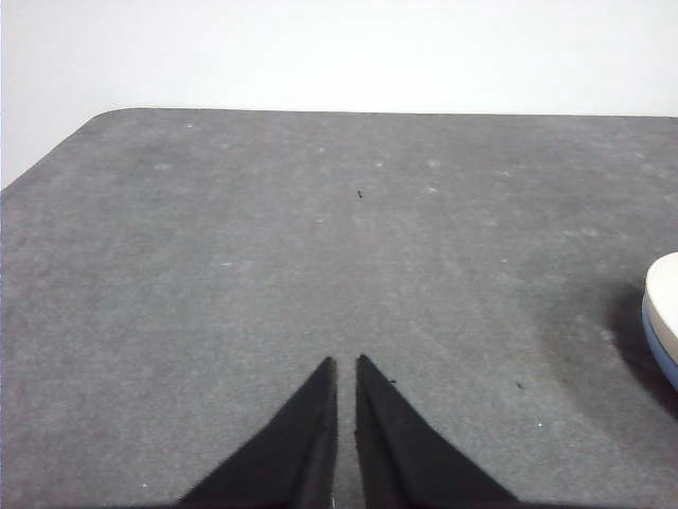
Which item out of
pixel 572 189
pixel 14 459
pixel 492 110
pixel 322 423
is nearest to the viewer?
pixel 322 423

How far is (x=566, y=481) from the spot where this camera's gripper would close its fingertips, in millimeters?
166

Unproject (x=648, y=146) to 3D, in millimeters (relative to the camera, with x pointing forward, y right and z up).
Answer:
(631, 394, 141)

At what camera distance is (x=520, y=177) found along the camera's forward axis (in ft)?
1.748

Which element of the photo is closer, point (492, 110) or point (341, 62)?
point (341, 62)

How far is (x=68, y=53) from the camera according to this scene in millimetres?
659

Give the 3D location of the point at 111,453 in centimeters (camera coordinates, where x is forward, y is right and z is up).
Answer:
(23.5, -11.4, -9.6)

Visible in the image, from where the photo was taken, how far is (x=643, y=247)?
415mm

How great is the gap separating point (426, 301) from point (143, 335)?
0.189 m

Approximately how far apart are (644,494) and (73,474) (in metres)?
0.266

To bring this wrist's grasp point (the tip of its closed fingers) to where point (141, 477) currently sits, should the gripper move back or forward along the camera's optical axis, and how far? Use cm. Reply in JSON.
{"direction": "forward", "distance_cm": 10.1}

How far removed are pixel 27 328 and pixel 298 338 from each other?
0.565 ft

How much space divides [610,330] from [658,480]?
0.112m

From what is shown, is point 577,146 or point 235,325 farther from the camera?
point 577,146

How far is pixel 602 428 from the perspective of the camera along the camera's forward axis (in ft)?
0.836

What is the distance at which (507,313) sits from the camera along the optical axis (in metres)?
0.333

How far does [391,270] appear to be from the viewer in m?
0.373

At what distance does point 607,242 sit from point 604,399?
193 mm

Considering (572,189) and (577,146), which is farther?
(577,146)

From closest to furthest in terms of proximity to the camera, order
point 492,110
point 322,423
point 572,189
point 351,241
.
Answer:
point 322,423 → point 351,241 → point 572,189 → point 492,110

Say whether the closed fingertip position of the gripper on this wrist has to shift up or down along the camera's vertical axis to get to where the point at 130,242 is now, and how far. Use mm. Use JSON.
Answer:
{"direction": "up", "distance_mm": 40}

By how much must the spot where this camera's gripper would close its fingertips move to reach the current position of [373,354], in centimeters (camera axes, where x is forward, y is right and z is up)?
(17.3, 1.5, -3.2)

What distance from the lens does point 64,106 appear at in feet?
2.283

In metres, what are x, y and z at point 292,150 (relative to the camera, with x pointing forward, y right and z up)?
(0.584, -0.066, 0.128)

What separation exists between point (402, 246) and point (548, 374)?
15.8 centimetres

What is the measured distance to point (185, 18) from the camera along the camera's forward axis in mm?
646

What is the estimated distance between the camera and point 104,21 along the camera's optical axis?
641 mm
